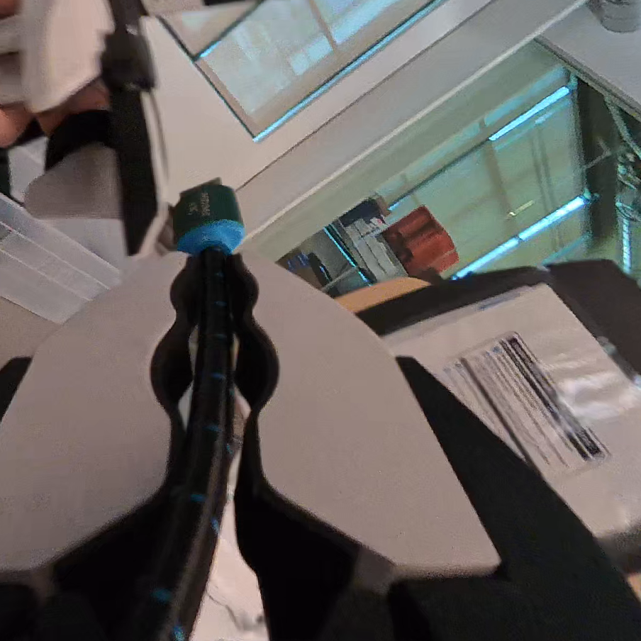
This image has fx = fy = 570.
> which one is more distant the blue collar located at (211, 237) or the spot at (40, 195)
The spot at (40, 195) sits farther back.
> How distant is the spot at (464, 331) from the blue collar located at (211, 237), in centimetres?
Roughly 45.6 centimetres in a straight line.
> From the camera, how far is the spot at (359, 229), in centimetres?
Roughly 401.0 centimetres.
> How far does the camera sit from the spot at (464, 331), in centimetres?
56.9 centimetres or so.
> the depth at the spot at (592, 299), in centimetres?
62.4 centimetres from the camera.
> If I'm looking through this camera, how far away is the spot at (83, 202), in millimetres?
Somewhere near 214 millimetres.
